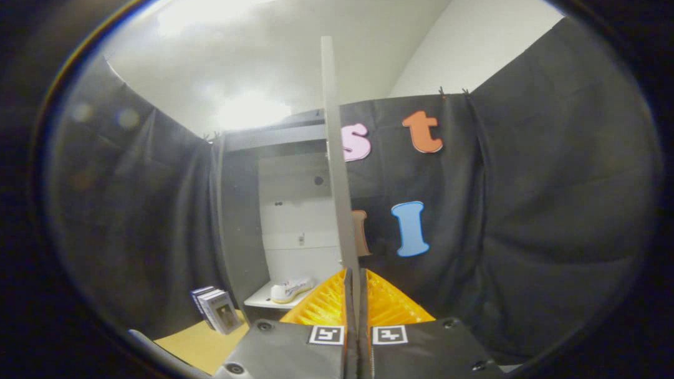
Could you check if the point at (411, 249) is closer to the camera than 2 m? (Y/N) Y
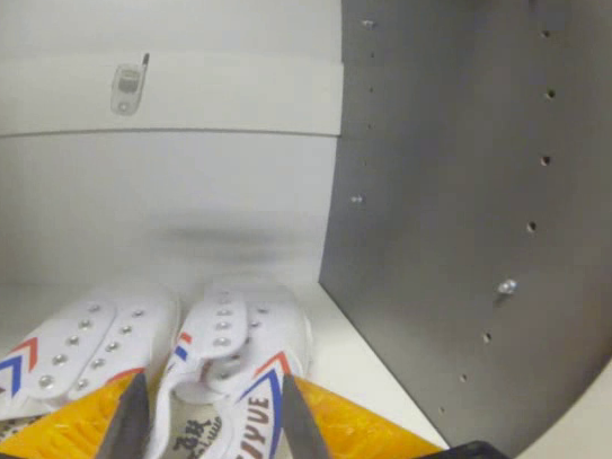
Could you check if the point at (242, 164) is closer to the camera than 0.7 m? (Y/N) Y
